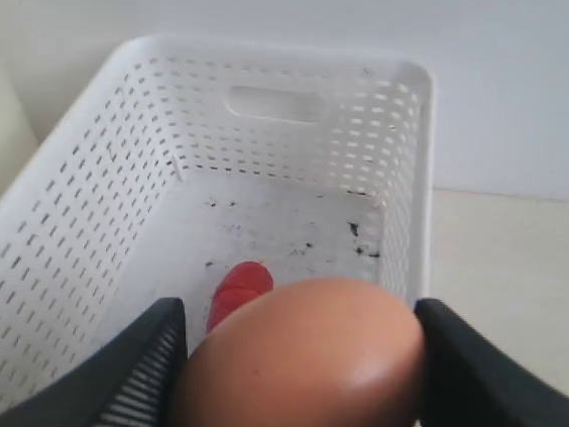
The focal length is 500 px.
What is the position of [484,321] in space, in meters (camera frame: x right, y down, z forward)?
(0.094, 0.051, 0.236)

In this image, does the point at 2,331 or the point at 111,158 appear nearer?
the point at 2,331

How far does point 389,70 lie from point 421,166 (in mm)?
59

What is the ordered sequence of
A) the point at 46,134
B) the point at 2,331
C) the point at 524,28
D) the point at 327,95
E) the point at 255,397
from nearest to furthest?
the point at 255,397 < the point at 2,331 < the point at 524,28 < the point at 327,95 < the point at 46,134

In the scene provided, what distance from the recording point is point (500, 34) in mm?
209

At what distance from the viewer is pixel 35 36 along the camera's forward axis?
25.1cm

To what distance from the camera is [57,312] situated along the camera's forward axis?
20.7 cm

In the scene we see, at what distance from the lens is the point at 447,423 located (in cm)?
9.6

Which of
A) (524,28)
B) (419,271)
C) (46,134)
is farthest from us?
(46,134)

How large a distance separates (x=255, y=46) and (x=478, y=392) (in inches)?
7.32

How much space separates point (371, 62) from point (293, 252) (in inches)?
4.01

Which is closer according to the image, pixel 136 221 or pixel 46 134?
pixel 136 221

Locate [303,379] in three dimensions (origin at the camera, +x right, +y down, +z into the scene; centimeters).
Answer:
(0.3, 2.9, 8.8)

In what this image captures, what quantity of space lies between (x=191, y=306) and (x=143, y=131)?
0.299 ft

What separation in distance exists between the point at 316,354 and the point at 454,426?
29 millimetres

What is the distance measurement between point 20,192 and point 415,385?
0.149 m

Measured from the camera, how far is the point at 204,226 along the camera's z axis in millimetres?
270

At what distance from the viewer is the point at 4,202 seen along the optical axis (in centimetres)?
17.3

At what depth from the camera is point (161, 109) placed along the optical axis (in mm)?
259

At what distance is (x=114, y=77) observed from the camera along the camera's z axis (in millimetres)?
225

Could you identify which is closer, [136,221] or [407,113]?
[407,113]

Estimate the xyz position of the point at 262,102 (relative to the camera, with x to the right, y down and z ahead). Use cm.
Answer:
(-1.1, -5.6, 25.0)

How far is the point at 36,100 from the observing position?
0.933ft
